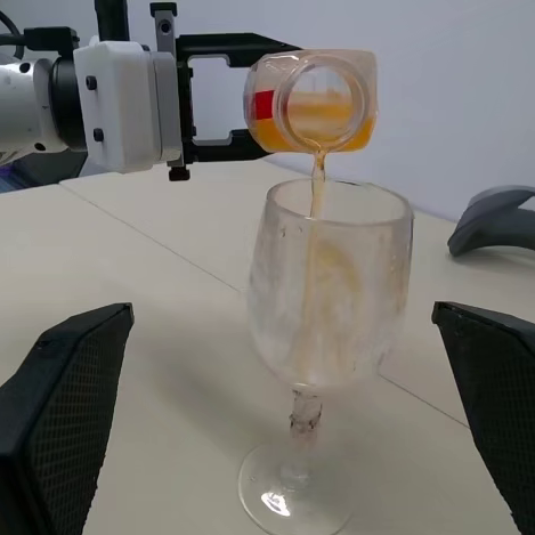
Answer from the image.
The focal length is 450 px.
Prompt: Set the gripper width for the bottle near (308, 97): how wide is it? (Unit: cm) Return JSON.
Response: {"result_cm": 5.6}

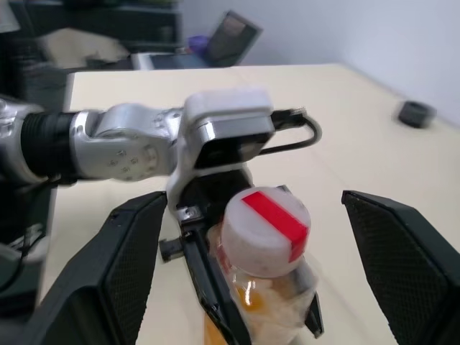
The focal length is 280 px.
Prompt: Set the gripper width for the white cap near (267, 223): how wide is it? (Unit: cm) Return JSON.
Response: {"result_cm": 3.8}

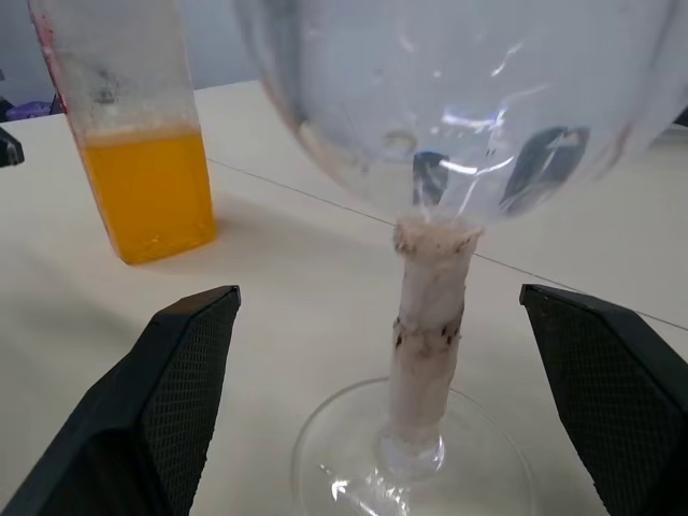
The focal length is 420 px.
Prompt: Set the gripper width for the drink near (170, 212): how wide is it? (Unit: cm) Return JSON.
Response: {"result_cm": 5.7}

